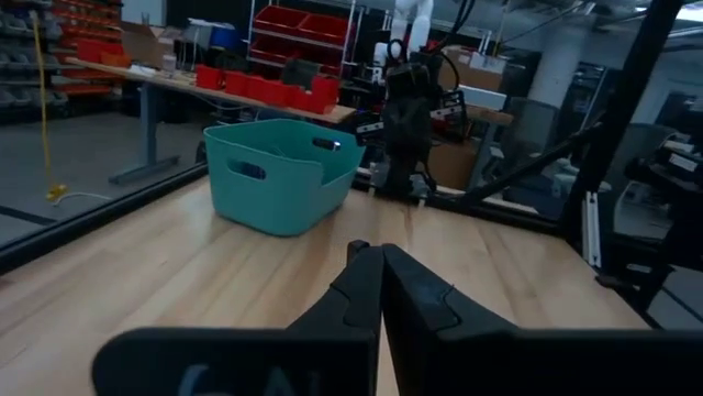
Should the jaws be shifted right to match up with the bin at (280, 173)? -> Nope
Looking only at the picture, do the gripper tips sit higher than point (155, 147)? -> Nope
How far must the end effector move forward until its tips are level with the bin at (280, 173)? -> 347 mm
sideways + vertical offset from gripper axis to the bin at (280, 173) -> Left 106 mm and down 68 mm
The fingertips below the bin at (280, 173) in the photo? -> Yep
